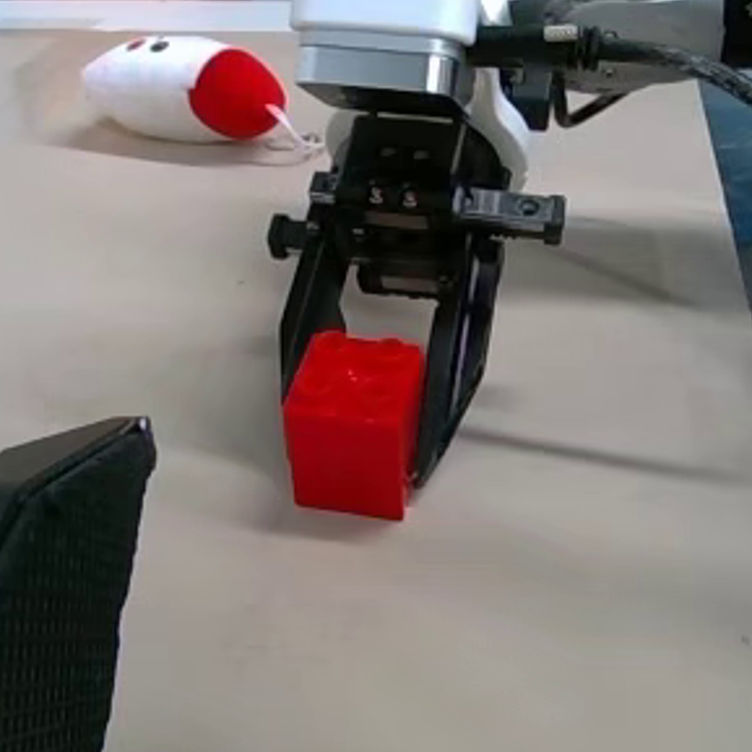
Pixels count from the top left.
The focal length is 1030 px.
Let's figure out how wide the red cube near x=357, y=389 is. 3.3 centimeters
Say the depth of the red cube near x=357, y=389. 26.4 centimeters
What is the longest measurement of the red cube near x=357, y=389? 4.7 centimeters
